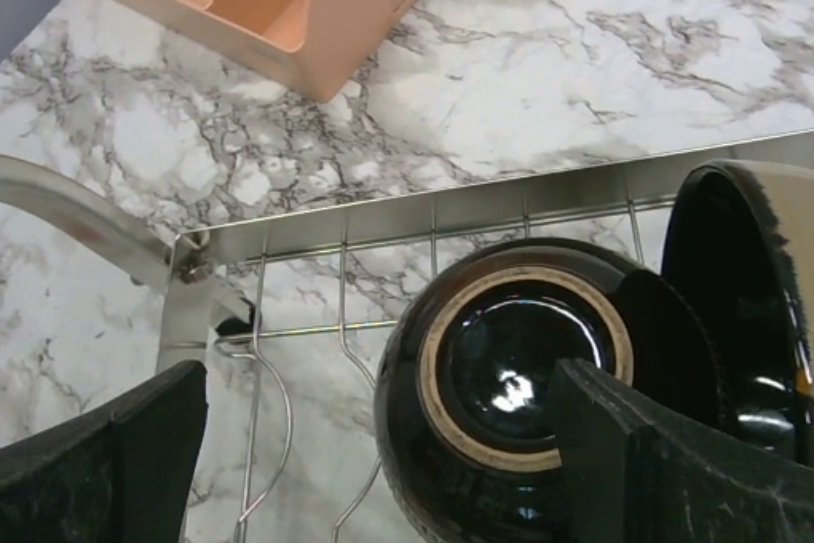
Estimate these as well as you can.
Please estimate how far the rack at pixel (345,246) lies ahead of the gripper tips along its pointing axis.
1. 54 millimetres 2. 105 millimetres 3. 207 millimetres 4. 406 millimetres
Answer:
2
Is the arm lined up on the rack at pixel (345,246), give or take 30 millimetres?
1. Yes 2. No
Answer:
2
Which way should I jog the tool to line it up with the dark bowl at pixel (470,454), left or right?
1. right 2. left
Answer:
1
